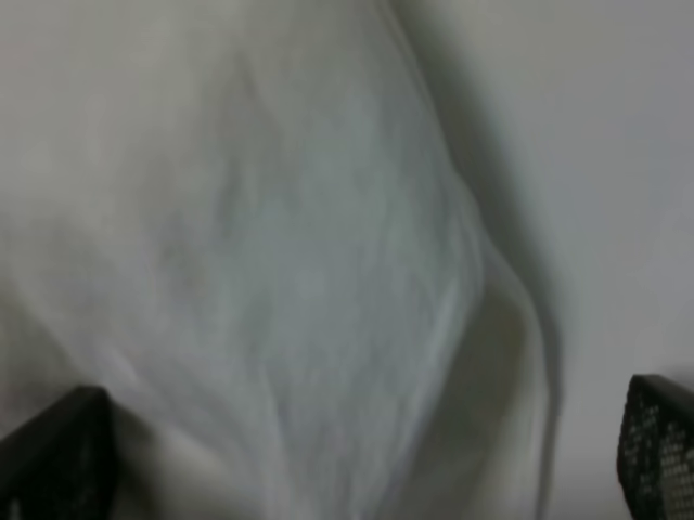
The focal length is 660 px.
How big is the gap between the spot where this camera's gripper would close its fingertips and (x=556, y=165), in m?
0.065

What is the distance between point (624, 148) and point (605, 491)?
0.074m

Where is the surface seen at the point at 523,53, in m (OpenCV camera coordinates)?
(0.034, -0.041, 0.132)

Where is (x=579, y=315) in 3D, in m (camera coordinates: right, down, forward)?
(0.049, 0.012, 0.140)

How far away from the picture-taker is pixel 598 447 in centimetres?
14.4

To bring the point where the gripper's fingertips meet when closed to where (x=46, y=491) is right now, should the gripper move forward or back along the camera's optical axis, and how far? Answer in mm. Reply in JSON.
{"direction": "back", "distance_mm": 26}

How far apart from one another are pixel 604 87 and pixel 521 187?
2.5 centimetres

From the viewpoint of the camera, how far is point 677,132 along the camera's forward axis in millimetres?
135

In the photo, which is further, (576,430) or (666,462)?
(576,430)

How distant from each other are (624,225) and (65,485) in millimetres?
114

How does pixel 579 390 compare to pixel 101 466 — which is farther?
pixel 579 390

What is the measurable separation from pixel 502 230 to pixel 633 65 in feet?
0.134

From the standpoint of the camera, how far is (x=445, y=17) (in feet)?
0.429

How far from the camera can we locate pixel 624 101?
13.3cm

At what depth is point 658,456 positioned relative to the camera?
0.118m

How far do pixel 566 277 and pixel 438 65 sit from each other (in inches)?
2.01

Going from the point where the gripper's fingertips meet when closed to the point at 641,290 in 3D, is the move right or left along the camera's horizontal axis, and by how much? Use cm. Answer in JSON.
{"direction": "right", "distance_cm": 5.9}

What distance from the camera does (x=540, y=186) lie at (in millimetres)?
136

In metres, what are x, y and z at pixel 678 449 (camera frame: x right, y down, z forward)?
(0.055, 0.032, 0.112)

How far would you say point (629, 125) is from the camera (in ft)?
0.441

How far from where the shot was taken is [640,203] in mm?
137

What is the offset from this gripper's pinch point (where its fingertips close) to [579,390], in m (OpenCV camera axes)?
(0.047, -0.002, 0.022)

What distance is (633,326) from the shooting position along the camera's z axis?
0.141 metres
